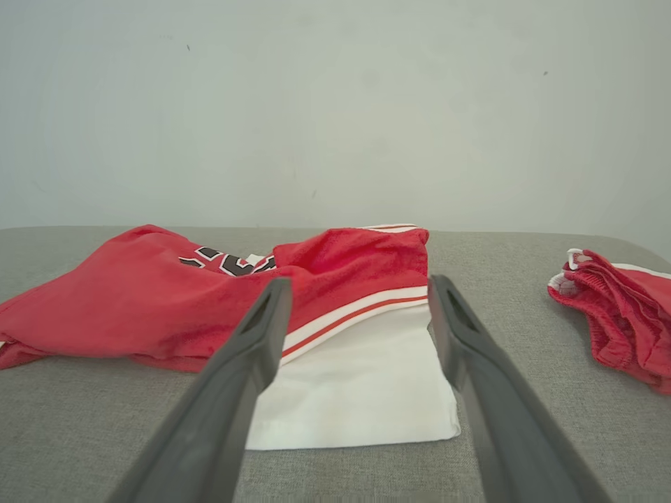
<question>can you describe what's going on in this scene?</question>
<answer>some red and white fabric is lying crumpled on a grey, cloth-like surface, with more red fabric bunched up on the right side. a plain pale backdrop is behind it, and two grey gripper fingers reach in from the bottom.</answer>
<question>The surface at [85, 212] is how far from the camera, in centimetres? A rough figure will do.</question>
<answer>74</answer>
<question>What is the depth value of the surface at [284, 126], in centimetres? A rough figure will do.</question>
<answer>61</answer>
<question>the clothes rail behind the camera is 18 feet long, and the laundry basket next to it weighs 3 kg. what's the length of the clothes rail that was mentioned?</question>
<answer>the clothes rail is 18 feet long.</answer>
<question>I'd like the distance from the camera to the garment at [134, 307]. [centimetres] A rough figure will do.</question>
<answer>23</answer>
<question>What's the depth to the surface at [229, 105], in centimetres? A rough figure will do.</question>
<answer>61</answer>
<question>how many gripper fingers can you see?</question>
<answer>two fingers</answer>
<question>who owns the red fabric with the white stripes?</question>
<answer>i can't tell who owns it from the photo.</answer>
